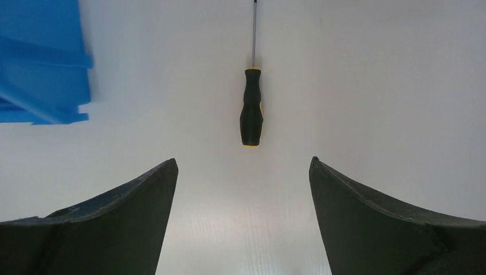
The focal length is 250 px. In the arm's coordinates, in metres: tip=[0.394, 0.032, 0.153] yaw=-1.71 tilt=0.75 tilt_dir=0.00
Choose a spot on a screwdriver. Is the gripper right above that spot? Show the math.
Screwdriver: at (252, 116)
Where the gripper would land: (257, 137)
Gap right in the picture ≈ -0.006 m
Gap up in the picture ≈ 0.023 m
Picture right, in the arm's axes = (cos(yaw), sin(yaw)) = (cos(-1.71), sin(-1.71)) = (-0.139, -0.990)
Picture up, in the arm's axes = (-sin(yaw), cos(yaw)) = (0.990, -0.139)
Move = gap right × picture right + gap up × picture up = -0.006 × (-0.139, -0.990) + 0.023 × (0.990, -0.139) = (0.024, 0.003) m
New position = tip + move = (0.394, 0.032) + (0.024, 0.003) = (0.418, 0.035) m
Length of the move = √(0.024² + 0.003²) = 0.024 m
Lined up (within 0.02 m)? 0.024 ≥ 0.02, so no
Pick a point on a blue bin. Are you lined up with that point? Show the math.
Blue bin: at (46, 62)
Where the gripper would land: (257, 137)
Gap right in the picture ≈ -0.193 m
Gap up in the picture ≈ 0.074 m
Picture right, in the arm's axes = (cos(yaw), sin(yaw)) = (cos(-1.71), sin(-1.71)) = (-0.139, -0.990)
Picture up, in the arm's axes = (-sin(yaw), cos(yaw)) = (0.990, -0.139)
Move = gap right × picture right + gap up × picture up = -0.193 × (-0.139, -0.990) + 0.074 × (0.990, -0.139) = (0.100, 0.181) m
New position = tip + move = (0.394, 0.032) + (0.100, 0.181) = (0.494, 0.213) m
Length of the move = √(0.100² + 0.181²) = 0.207 m
Lined up (within 0.02 m)? 0.207 ≥ 0.02, so no
